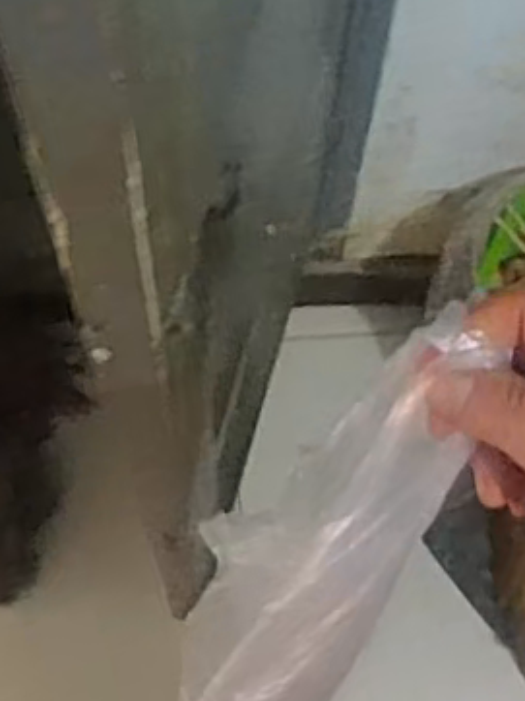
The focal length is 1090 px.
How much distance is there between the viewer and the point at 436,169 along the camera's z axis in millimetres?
1419

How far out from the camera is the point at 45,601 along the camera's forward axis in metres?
1.45

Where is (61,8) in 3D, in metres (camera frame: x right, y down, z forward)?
(-0.159, -0.269, 0.891)

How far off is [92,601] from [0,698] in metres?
0.18

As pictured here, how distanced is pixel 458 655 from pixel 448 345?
1.21 meters

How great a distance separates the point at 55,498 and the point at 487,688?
25.78 inches

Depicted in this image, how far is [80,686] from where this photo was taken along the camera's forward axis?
55.91 inches

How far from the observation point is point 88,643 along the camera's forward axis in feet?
4.68

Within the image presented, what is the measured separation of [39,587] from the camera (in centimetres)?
144.8

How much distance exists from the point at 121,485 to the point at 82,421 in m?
0.10

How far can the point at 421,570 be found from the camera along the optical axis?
153.7 cm

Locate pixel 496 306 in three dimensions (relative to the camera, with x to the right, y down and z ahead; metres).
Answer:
(0.084, -0.015, 0.394)

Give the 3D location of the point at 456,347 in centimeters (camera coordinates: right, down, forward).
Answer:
(7.0, -0.1, 39.7)

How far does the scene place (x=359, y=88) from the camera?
1226mm

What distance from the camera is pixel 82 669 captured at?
1.43 m

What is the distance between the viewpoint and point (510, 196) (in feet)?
4.55
